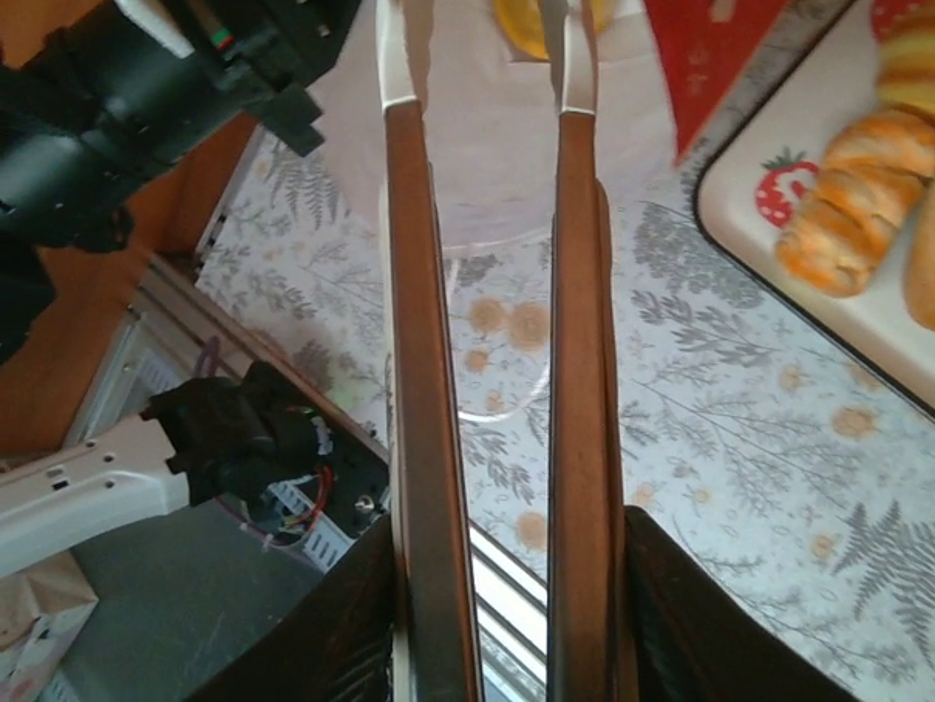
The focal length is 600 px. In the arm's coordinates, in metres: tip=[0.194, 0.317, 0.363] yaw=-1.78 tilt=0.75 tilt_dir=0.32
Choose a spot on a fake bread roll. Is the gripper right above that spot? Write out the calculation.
Fake bread roll: at (850, 218)
Spot straight below the gripper: (509, 538)
Gap right in the image: about 0.083 m
Gap up in the image: about 0.137 m
Image right, in the arm's axes = (cos(yaw), sin(yaw)) = (cos(-1.78), sin(-1.78)) = (-0.208, -0.978)
Image up, in the arm's axes = (-sin(yaw), cos(yaw)) = (0.978, -0.208)
Move = gap right * image right + gap up * image up = 0.083 * (-0.208, -0.978) + 0.137 * (0.978, -0.208) = (0.117, -0.110) m
New position = tip + move = (0.194, 0.317) + (0.117, -0.110) = (0.311, 0.207) m
Distance to move = sqrt(0.117^2 + (-0.110)^2) = 0.161 m
Lined up (within 0.02 m)? 0.161 >= 0.02, so no
